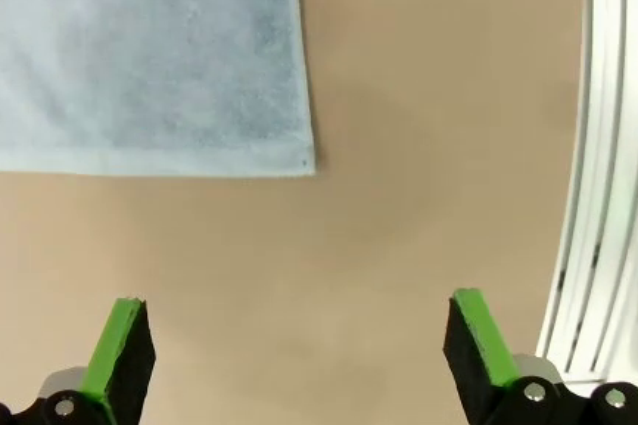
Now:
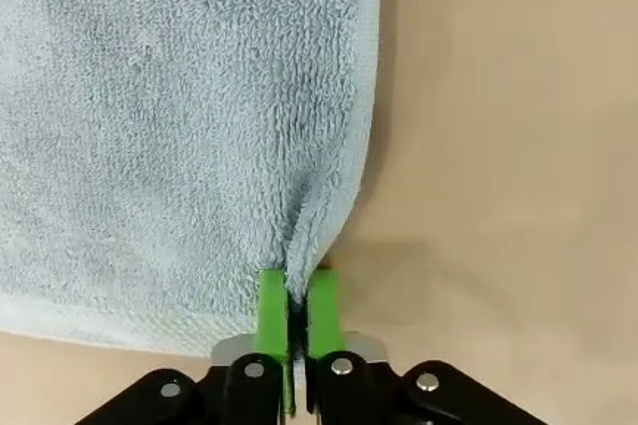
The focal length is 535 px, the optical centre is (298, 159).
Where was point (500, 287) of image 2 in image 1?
[376, 128]
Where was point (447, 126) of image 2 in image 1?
[332, 38]
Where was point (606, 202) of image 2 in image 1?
[430, 78]
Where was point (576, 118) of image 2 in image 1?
[401, 31]
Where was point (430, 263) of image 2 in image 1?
[335, 113]
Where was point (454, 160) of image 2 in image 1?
[338, 56]
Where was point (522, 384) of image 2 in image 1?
[407, 198]
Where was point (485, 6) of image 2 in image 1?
out of view
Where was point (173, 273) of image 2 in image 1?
[207, 125]
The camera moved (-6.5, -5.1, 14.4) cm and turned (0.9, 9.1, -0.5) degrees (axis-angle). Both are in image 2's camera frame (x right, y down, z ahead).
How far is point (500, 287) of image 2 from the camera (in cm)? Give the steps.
Match in image 1: (376, 128)
Lens distortion: too large to triangulate
Depth ~ 15.1 cm
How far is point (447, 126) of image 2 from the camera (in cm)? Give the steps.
Match in image 1: (332, 38)
Lens distortion: small
Without the rotation = (332, 38) rotated by (-0.9, -9.1, 0.5) degrees = (248, 46)
Shift in x = 248 - 447 = -199 px
Pixels from centre = 248 - 298 = -50 px
Depth = (focal length * move right - pixels from centre * move ahead) / shift = (535 * (-6.5) - (-50) * 14.4) / (-199) = (-3477.5 - (-720)) / (-199) = -2757.5 / (-199) = 13.9 cm
